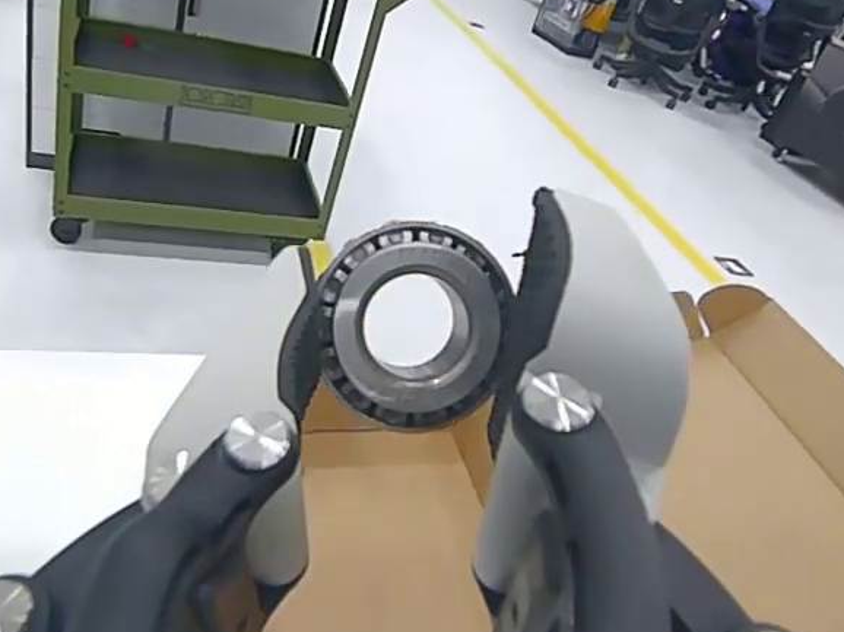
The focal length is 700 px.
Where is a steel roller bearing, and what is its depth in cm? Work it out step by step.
Position in the image: (428, 394)
Edges: (390, 425), (429, 226)
Span in pixels = sqrt((429 - 390)^2 + (425 - 226)^2) = 203 px
Actual span: about 3.8 cm
Depth = focal length * actual span / span in pixels = 700 * 3.8 / 203 = 13.1 cm
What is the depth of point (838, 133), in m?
2.745
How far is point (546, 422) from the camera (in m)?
0.086
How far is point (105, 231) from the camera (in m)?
1.673
